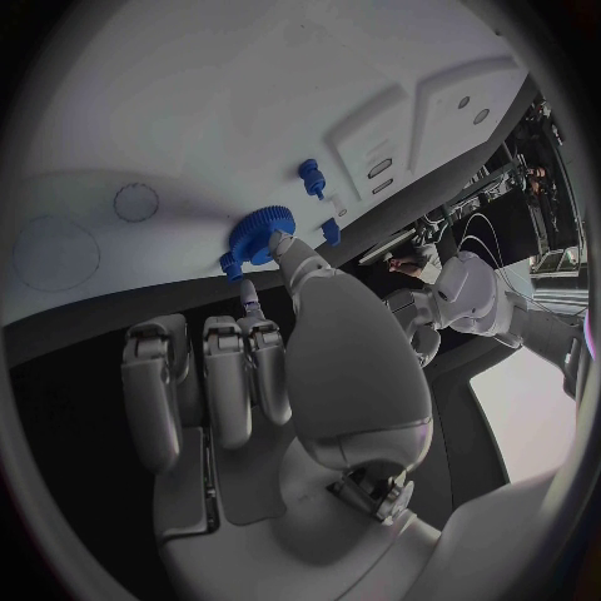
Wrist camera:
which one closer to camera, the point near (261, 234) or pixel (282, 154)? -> pixel (282, 154)
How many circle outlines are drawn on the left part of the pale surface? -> There are two circle outlines.
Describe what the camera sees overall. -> A grey robotic hand reaches toward a pale surface with several blue plastic parts on it, and its fingers are at a round toothed part. The surface also has drawn circle outlines and some recessed shapes. Another robot arm and a cluttered, dark background are visible on the right.
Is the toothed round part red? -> No, it is blue.
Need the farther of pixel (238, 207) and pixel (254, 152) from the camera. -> pixel (238, 207)
